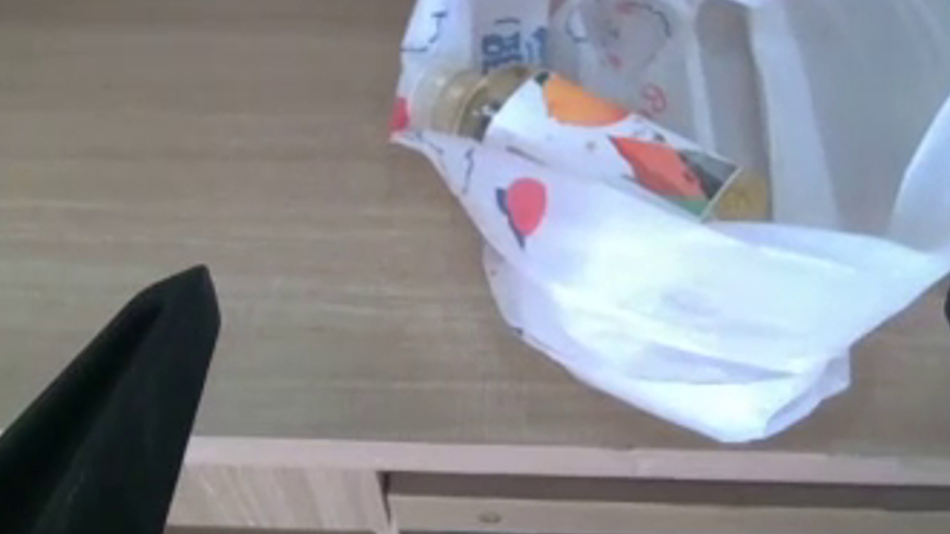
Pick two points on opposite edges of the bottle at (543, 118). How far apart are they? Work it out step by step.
Real span: about 17.9 cm
Opposite edges: (421, 80), (761, 187)
Span in the image = sqrt((761 - 421)^2 + (187 - 80)^2) = 356 px
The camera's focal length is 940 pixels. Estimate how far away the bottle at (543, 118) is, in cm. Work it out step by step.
Distance from the camera = focal length * real span / span in the image = 940 * 17.9 / 356 = 47.3 cm
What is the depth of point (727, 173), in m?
0.421
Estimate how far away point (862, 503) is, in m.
0.512
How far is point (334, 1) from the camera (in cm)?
57.2
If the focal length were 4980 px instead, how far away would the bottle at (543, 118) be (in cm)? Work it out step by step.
Distance from the camera = focal length * real span / span in the image = 4980 * 17.9 / 356 = 250.4 cm
